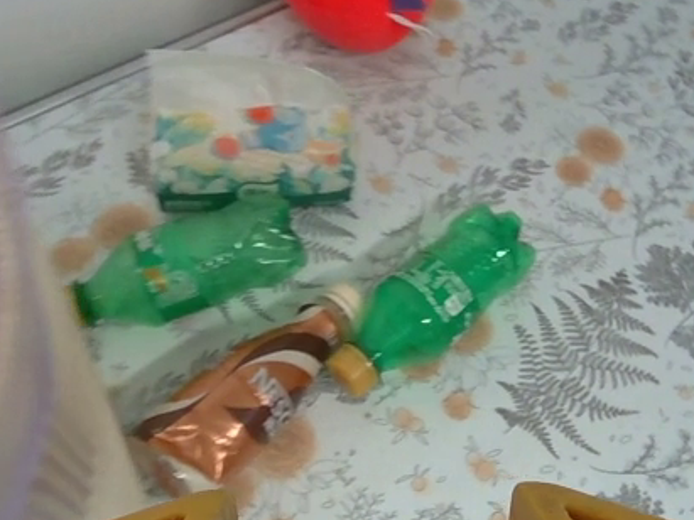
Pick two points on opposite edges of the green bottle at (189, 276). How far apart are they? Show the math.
Actual size ~ 5.8 cm
Edges: (171, 222), (201, 310)
Size in pixels = sqrt((201 - 171)**2 + (310 - 222)**2) = 93 px
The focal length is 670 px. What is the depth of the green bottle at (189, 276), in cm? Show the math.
Distance = focal length * actual size / size in pixels = 670 * 5.8 / 93 = 41.8 cm
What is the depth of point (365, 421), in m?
0.425
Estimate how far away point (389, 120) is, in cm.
54.8
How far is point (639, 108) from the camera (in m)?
0.585
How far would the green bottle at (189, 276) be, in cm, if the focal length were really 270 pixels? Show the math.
Distance = focal length * actual size / size in pixels = 270 * 5.8 / 93 = 16.8 cm
